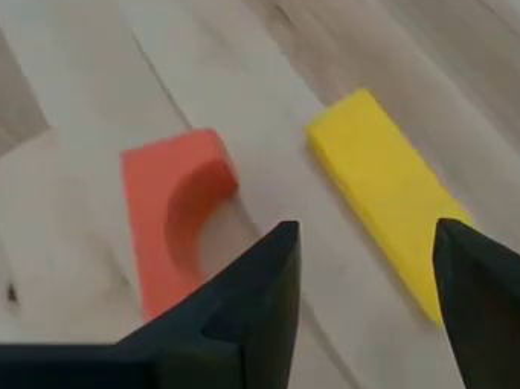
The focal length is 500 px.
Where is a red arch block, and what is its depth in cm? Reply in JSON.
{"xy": [180, 179], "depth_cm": 13.9}
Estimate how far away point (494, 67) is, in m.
0.182
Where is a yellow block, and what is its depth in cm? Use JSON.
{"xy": [397, 196], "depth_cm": 15.0}
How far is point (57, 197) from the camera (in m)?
0.168
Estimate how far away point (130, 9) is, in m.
0.199
